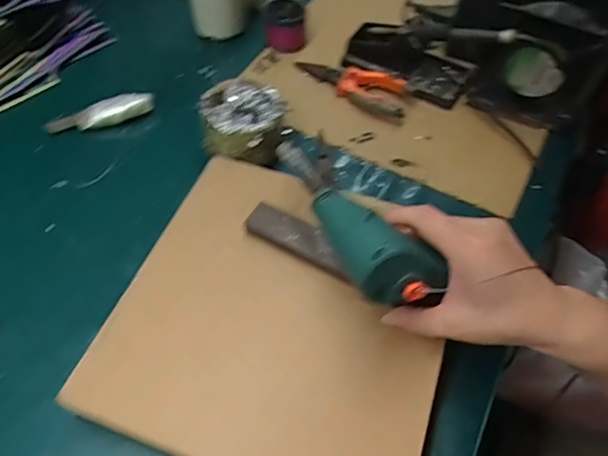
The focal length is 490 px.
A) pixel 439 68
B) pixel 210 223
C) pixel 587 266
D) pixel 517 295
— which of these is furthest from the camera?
pixel 587 266

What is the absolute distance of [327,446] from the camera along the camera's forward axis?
0.342 meters

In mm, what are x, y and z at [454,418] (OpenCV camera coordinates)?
(116, 147, 375)

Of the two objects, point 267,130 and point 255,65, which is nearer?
point 267,130

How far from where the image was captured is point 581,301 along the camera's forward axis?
0.359 metres

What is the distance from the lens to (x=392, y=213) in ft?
1.137

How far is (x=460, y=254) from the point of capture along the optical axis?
0.329 metres

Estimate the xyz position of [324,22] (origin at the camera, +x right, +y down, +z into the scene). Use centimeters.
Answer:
(2.7, -27.5, 65.1)

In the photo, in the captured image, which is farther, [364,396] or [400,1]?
[400,1]

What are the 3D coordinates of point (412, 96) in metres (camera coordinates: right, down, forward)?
(0.131, -0.159, 0.591)

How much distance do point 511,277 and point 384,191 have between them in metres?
0.210

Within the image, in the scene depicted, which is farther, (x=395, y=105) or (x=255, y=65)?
(x=255, y=65)

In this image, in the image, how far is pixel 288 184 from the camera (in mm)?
463

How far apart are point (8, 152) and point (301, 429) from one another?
448mm

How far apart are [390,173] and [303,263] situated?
0.170 metres

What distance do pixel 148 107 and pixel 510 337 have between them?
458 millimetres

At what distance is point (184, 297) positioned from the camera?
1.332 ft

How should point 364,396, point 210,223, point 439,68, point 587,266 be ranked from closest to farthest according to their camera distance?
point 364,396 → point 210,223 → point 439,68 → point 587,266

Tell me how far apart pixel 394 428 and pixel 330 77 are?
427 millimetres

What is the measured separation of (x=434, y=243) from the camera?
0.338 m

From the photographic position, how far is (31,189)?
1.685ft

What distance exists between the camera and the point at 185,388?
1.187ft

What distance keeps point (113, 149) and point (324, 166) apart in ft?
0.779
